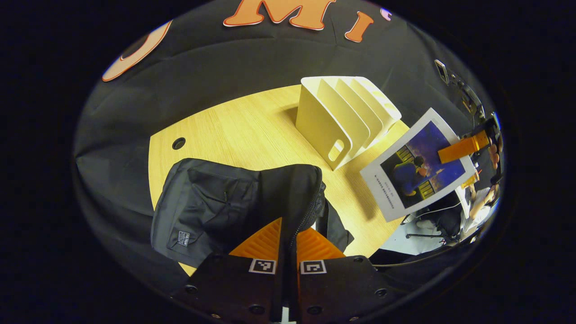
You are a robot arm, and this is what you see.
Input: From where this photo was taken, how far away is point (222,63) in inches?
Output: It's roughly 13 inches from the lens.
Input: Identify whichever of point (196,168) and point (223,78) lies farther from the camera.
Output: I think point (223,78).
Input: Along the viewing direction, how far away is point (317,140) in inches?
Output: About 16 inches.
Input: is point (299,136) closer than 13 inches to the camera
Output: No
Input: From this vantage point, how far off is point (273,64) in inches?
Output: 17 inches or so.
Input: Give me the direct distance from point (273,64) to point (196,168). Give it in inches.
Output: My estimate is 20 inches.
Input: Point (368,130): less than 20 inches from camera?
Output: Yes
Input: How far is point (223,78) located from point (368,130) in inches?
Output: roughly 20 inches
